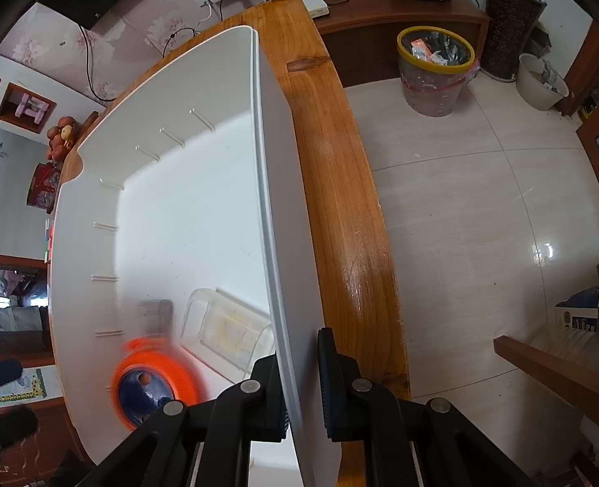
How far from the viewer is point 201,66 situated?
0.470ft

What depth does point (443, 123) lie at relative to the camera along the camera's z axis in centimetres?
77.9

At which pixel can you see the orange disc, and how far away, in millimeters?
(153, 385), 143 millimeters

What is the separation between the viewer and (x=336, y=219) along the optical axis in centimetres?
16.5

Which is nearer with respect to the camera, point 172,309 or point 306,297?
point 306,297

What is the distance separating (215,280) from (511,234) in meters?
0.912

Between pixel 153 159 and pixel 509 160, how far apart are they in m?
1.066

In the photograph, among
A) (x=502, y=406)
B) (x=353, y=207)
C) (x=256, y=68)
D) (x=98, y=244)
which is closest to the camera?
(x=256, y=68)

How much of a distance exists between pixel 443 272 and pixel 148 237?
0.782m

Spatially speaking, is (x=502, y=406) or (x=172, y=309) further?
(x=502, y=406)

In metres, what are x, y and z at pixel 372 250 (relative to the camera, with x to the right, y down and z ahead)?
(0.045, 0.004, 0.155)

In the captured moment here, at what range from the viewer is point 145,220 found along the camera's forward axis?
22.5 cm

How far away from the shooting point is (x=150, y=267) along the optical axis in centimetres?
21.2

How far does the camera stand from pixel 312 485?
0.193 feet

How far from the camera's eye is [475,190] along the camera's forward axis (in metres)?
0.710

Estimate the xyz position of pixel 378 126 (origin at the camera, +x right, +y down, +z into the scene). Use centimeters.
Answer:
(29.0, -44.8, 85.7)

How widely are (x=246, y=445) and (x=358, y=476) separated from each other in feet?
0.471

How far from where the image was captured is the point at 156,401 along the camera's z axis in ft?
0.457
